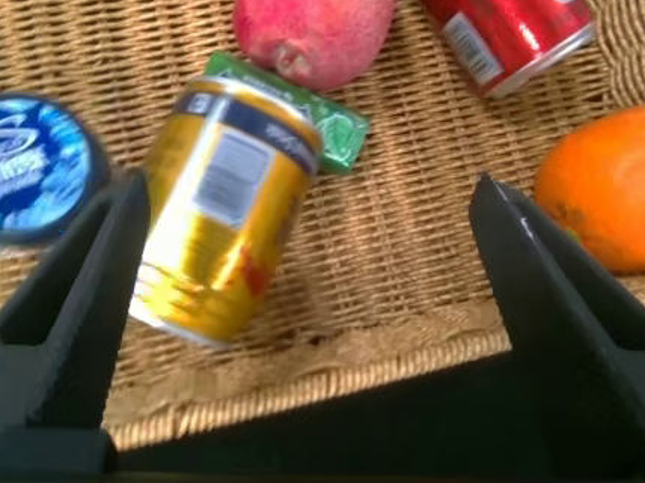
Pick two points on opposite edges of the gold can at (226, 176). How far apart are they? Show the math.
Real size ≈ 9.8 cm
Endpoints: (162, 331), (265, 86)
Size in the image = √((265 - 162)² + (331 - 86)²) = 266 px
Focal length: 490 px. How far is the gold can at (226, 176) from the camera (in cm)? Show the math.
Distance = focal length × real size / size in the image = 490 × 9.8 / 266 = 18.1 cm
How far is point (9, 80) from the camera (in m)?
0.245
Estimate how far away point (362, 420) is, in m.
0.241
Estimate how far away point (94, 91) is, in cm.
24.7
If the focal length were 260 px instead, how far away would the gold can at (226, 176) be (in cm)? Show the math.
Distance = focal length × real size / size in the image = 260 × 9.8 / 266 = 9.6 cm
